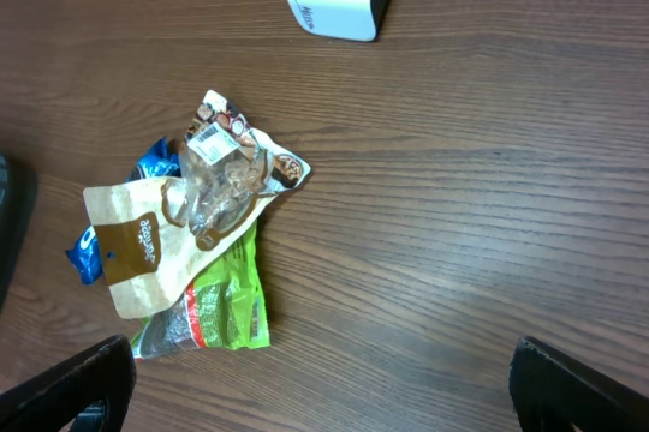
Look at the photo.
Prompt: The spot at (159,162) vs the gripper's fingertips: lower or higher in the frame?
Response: higher

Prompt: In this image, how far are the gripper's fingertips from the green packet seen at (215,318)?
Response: 11.9 inches

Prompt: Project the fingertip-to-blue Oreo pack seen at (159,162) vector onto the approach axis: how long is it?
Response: 13.6 inches

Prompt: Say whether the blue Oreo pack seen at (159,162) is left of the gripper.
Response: yes

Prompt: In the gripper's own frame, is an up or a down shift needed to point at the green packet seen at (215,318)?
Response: down

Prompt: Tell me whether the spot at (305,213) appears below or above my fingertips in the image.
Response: above

